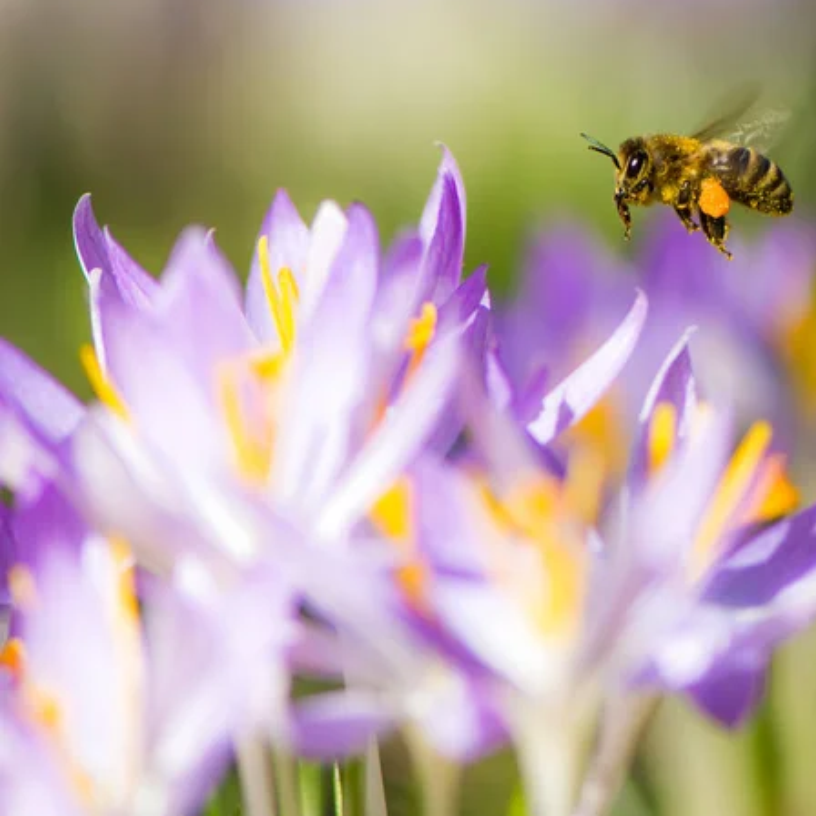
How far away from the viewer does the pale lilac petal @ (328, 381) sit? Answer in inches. ~7.5 inches
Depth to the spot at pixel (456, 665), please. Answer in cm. ~18.2 centimeters
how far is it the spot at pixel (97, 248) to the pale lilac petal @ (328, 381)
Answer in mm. ~33 millimeters
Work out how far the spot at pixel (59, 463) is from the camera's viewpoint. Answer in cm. ~19.1 centimeters
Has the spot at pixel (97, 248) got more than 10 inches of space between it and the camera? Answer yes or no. no
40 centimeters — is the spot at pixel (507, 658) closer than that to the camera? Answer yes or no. yes
